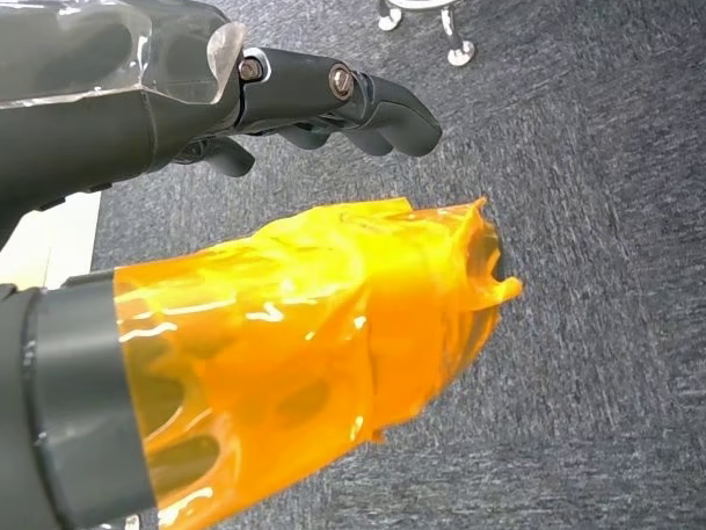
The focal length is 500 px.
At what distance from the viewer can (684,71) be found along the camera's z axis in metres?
0.701

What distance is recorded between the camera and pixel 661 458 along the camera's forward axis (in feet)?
1.935

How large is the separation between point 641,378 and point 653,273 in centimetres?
13.2

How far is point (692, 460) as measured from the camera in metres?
0.576

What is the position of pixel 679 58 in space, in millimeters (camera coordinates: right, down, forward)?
(438, -278, 710)

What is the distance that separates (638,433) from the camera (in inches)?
23.94

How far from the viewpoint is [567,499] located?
24.52 inches

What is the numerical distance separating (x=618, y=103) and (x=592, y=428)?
0.447 meters

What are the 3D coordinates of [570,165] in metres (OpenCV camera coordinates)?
(0.312, -0.143, 0.747)

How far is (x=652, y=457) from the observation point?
59.4 cm

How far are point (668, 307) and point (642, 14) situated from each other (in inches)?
16.94

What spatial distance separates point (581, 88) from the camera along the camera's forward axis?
77.0cm

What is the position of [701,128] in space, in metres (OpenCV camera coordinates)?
(0.442, -0.174, 0.671)

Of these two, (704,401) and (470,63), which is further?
(470,63)

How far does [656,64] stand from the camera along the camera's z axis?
72.3 centimetres

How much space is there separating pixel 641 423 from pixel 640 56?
1.646 feet

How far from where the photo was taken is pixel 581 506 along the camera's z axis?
0.613 meters

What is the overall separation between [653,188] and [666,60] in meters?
0.186

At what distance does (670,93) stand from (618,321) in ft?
1.045

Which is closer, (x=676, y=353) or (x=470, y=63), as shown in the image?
(x=676, y=353)
